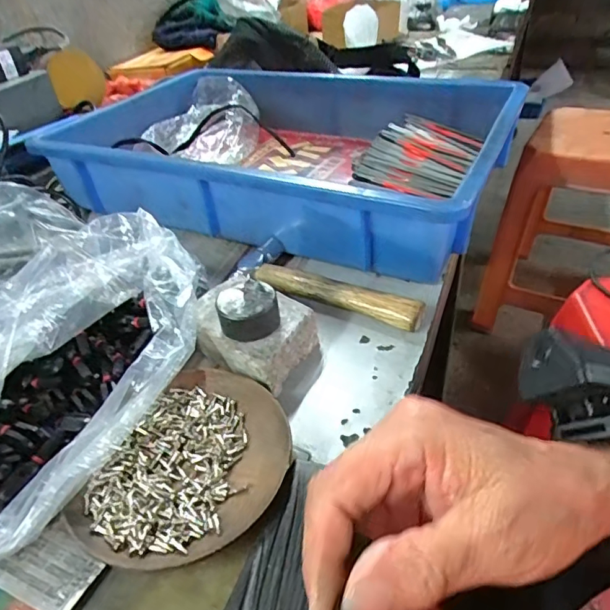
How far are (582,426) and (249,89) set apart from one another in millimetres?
586

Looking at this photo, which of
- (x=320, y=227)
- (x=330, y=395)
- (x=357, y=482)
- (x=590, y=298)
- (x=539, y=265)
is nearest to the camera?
(x=357, y=482)

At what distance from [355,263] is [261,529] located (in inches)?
8.95

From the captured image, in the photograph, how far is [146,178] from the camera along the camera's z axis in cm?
43.3

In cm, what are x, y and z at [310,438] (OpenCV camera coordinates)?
(0.3, 7.6, 27.8)

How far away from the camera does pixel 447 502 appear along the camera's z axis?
16.9 centimetres

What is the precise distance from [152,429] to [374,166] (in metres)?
0.330

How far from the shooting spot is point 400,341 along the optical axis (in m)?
0.334

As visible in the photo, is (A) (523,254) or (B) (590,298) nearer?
(B) (590,298)

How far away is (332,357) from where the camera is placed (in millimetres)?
331

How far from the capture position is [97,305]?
1.056 ft

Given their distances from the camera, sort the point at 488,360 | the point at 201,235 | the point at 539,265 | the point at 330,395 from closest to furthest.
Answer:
the point at 330,395 → the point at 201,235 → the point at 488,360 → the point at 539,265

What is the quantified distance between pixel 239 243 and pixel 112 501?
0.258 m

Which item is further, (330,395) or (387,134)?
(387,134)

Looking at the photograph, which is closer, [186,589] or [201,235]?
[186,589]

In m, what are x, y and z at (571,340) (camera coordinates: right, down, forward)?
(0.114, 0.015, 0.210)

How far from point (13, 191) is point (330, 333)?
0.881 ft

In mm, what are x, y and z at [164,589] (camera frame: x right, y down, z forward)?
(-63, 127, 219)

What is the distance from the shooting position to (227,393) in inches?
11.50

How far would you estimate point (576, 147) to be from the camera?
100.1 centimetres

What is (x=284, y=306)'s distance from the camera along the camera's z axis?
1.072 feet

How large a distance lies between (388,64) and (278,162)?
32.5 centimetres

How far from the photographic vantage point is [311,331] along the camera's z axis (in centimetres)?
32.7
